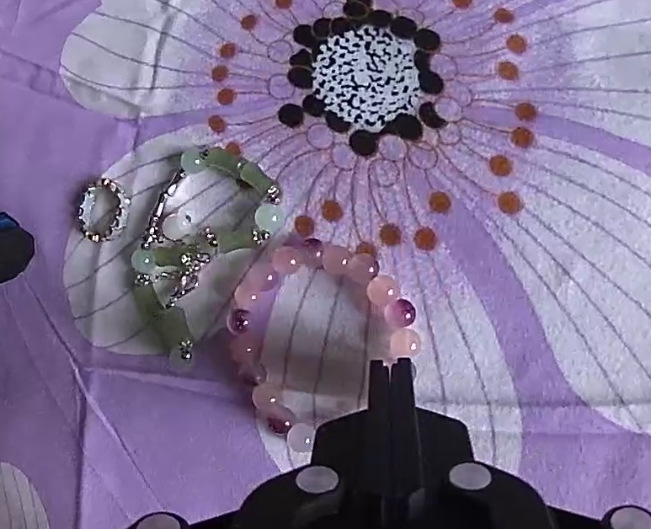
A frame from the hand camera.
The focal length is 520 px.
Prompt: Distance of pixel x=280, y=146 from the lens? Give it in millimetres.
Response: 150

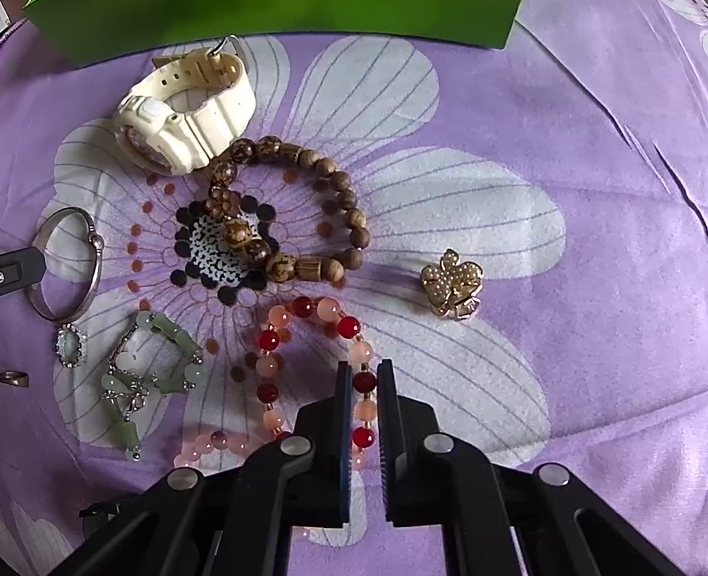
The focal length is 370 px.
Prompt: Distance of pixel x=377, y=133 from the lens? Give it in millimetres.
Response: 145

